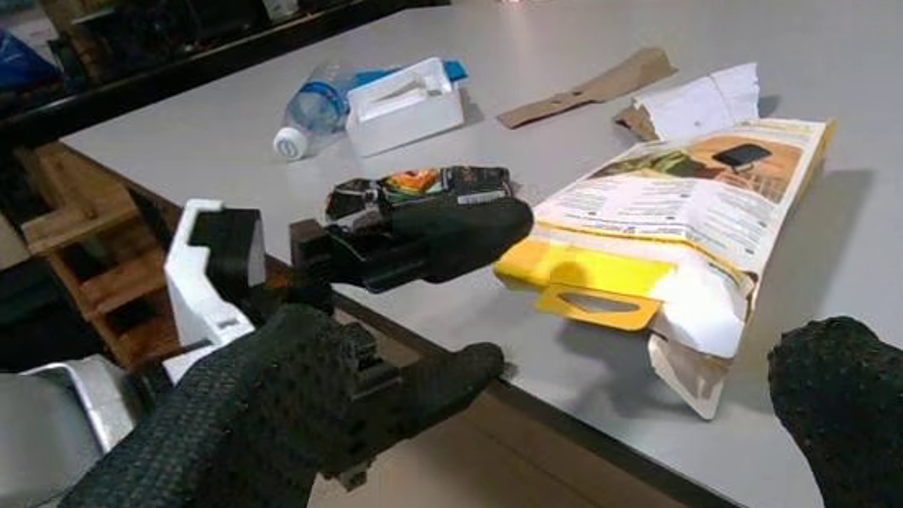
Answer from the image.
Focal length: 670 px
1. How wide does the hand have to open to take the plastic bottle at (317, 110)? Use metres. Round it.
It measures about 0.06 m.
